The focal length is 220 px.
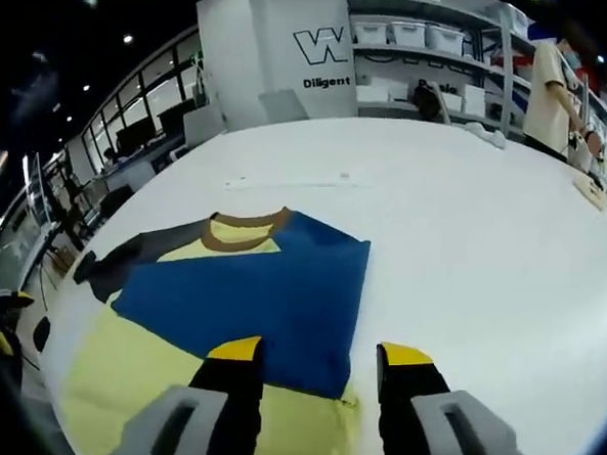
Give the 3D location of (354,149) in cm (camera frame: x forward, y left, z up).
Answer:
(46.2, -11.5, 18.0)

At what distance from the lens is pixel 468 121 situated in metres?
1.36

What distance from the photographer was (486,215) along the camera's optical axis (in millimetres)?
227

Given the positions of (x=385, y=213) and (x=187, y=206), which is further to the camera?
(x=187, y=206)

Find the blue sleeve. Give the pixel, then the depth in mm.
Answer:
(267,296), 185 mm

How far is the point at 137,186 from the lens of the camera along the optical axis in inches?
68.88

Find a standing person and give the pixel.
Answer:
(554,91)

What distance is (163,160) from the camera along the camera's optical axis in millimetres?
1728

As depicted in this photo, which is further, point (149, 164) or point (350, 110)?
point (350, 110)

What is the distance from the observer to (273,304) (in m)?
0.18

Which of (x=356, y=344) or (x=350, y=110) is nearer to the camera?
(x=356, y=344)

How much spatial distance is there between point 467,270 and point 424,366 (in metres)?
0.15

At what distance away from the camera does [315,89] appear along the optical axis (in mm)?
2091

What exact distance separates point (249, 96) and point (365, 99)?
125.0 cm

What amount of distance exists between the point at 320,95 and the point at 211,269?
8.111 ft

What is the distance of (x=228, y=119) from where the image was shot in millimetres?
2166

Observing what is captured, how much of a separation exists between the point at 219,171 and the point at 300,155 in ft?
0.67

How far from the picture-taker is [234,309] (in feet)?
0.58

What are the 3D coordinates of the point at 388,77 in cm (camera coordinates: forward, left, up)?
(180.4, -88.5, 167.5)
